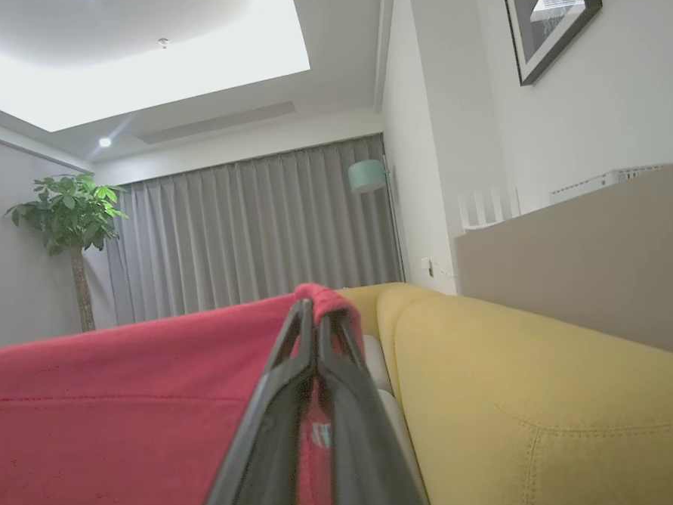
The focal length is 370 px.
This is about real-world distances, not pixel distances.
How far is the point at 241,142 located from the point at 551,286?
11.291 ft

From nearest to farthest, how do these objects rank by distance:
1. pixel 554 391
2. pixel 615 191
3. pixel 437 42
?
pixel 554 391 < pixel 615 191 < pixel 437 42

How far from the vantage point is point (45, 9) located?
1909 millimetres

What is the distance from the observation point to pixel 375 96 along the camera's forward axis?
346.2 cm

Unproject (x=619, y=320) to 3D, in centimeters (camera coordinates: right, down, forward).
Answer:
(46.8, 11.3, 62.6)

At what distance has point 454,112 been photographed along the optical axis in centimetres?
169.0

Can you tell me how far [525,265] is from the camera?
970 millimetres

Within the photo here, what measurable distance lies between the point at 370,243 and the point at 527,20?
2.506 m

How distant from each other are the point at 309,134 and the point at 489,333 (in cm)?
338.3

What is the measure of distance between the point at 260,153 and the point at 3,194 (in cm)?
214.5

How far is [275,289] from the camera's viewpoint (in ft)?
11.958

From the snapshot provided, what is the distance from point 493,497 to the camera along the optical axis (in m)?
0.352

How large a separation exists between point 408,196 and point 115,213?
8.403ft

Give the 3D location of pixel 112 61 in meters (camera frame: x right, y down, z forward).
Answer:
(-1.477, -1.263, 2.430)

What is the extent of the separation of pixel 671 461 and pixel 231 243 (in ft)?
12.118

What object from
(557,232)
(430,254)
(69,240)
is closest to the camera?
(557,232)

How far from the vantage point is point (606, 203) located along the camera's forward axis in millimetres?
622

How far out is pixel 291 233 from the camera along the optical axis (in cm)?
370.0

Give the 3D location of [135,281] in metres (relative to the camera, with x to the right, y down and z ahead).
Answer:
(-2.110, 0.302, 3.765)

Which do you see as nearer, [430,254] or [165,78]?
[430,254]

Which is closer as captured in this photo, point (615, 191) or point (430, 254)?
point (615, 191)

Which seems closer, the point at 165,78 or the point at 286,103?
the point at 165,78

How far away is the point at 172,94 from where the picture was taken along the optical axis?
2.885 metres
